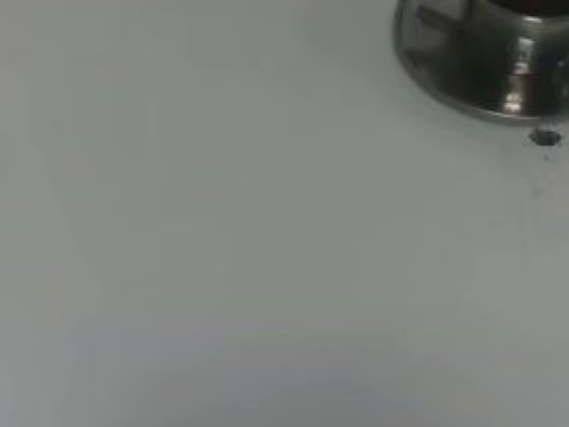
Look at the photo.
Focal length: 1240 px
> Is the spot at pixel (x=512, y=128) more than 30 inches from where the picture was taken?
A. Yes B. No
B
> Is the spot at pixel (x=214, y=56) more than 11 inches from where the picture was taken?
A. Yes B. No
A
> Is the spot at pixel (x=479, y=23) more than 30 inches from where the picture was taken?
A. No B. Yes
A
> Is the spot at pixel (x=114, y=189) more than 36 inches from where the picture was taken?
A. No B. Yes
A
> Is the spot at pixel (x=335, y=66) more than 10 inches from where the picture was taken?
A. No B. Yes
B
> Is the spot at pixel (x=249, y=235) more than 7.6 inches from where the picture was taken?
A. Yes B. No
A
